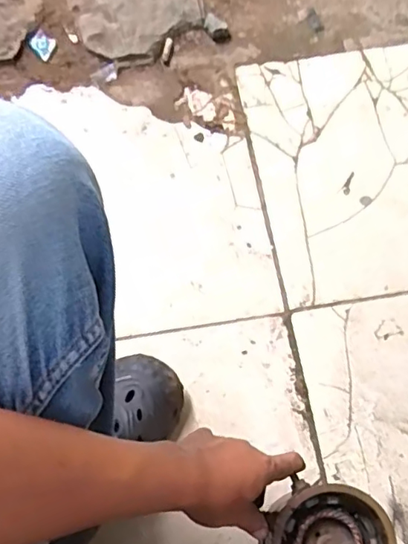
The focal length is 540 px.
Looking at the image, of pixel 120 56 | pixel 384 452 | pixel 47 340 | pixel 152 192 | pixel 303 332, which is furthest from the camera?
pixel 120 56

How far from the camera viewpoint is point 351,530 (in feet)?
1.496

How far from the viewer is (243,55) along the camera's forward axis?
86.3 cm

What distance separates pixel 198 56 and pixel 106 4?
0.141 m

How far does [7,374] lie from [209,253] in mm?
455

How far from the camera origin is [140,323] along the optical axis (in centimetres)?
70.1

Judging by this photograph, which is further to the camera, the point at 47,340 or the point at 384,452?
the point at 384,452

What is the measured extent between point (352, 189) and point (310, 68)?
198 millimetres

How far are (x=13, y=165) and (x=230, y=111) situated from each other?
0.583 metres

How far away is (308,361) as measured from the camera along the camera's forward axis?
26.59 inches

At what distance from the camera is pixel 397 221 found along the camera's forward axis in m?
0.747

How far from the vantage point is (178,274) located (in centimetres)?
72.9

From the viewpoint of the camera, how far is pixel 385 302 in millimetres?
700

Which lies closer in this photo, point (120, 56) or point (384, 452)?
point (384, 452)

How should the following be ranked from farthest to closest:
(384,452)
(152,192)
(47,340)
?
(152,192) > (384,452) > (47,340)

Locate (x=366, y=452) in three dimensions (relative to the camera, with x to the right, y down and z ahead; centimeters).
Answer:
(20.1, 22.3, 62.4)

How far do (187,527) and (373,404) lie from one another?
10.78 inches

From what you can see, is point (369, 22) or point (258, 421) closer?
point (258, 421)

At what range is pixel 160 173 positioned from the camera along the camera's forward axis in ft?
2.584

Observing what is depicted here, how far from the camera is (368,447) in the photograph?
627 mm

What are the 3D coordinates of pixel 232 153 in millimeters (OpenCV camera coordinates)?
(43, -156, 804)

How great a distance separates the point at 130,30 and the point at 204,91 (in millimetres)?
126

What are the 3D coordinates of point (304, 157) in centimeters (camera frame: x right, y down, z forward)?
(14.4, -15.3, 79.9)
